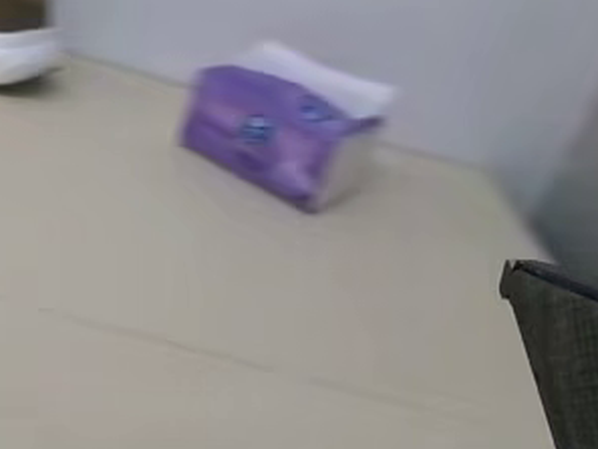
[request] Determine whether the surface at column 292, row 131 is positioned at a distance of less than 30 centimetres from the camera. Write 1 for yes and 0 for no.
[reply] 0
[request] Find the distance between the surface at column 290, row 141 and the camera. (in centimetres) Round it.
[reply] 56 centimetres
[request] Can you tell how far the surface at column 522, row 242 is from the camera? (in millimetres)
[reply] 691 millimetres
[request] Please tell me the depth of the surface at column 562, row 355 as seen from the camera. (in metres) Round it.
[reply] 0.10 metres
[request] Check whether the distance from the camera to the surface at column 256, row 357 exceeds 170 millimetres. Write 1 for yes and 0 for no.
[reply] 1
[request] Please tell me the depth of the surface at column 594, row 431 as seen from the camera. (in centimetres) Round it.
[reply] 9 centimetres
